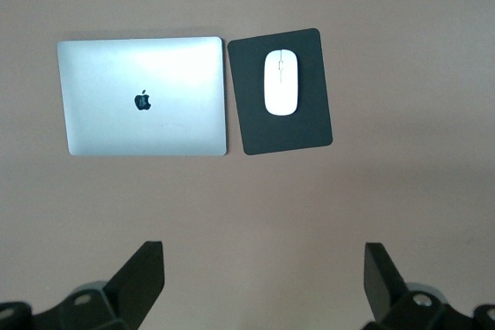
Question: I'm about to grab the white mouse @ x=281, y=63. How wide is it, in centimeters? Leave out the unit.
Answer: 5.8

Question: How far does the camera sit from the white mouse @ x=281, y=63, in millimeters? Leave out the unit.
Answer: 586

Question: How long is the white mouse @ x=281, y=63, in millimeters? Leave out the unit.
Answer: 113

